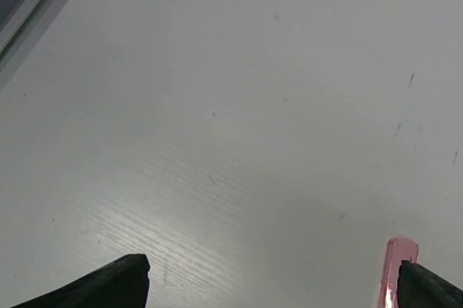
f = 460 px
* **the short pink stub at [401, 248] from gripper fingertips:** 26.9 centimetres
